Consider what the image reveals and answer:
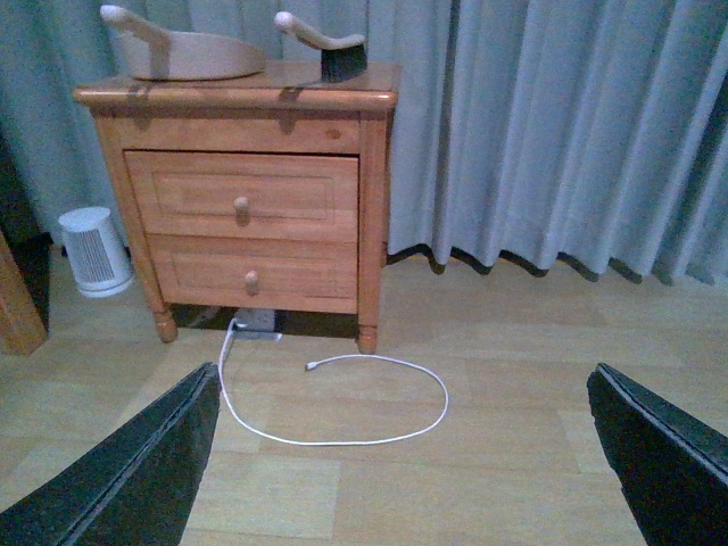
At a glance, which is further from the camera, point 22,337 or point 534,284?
point 534,284

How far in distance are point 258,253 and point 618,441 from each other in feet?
2.467

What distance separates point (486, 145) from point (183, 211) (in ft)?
2.063

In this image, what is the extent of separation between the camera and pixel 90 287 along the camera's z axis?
1080mm

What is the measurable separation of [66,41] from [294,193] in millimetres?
604

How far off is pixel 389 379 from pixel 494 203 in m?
0.452

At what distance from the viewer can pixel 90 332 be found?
973mm

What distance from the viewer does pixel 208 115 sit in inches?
26.99

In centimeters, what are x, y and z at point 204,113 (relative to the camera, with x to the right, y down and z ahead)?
(-24.2, -25.1, 68.4)

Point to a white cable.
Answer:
[341, 443]

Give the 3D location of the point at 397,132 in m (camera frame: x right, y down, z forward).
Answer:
(0.070, -0.303, 0.940)

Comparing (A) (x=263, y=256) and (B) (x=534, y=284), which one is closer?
(A) (x=263, y=256)

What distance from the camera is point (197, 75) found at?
0.694 meters

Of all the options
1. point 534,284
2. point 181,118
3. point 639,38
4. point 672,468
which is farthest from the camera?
point 534,284

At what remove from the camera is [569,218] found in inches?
40.41

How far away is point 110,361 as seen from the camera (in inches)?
35.21

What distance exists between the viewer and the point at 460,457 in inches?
28.60

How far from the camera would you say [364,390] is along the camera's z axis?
84.1cm
